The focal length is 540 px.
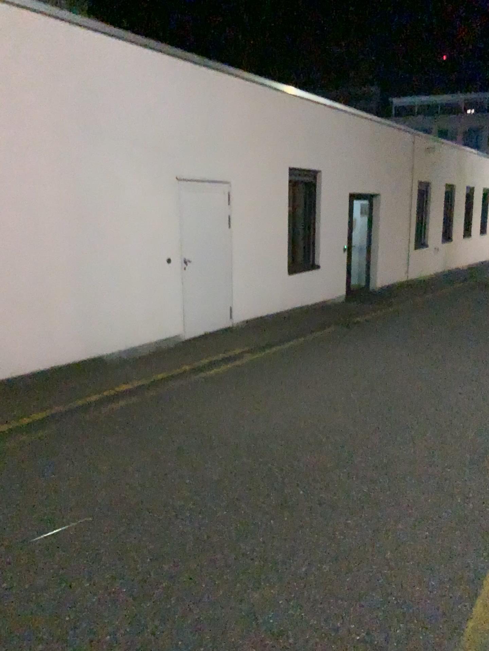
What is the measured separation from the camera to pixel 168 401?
4789mm

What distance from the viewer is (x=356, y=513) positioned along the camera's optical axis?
2.91 meters

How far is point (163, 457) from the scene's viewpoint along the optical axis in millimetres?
3650

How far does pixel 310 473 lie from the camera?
3404 mm

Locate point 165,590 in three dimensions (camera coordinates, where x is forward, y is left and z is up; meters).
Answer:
(2.31, 0.33, -1.16)

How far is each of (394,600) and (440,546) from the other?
19.5 inches

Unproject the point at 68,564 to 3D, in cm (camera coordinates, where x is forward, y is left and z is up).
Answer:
(250, 80, -113)

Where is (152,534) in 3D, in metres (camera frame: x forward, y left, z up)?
(2.74, 0.46, -1.09)

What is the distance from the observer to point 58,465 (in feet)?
11.7

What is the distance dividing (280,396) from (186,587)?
2655 mm

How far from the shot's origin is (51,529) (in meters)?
2.80

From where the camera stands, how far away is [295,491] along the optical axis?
10.4 feet

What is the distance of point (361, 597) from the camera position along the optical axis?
7.41ft

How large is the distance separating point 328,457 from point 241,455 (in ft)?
1.90

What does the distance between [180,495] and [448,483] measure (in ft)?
5.22

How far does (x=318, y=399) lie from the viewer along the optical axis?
480 centimetres
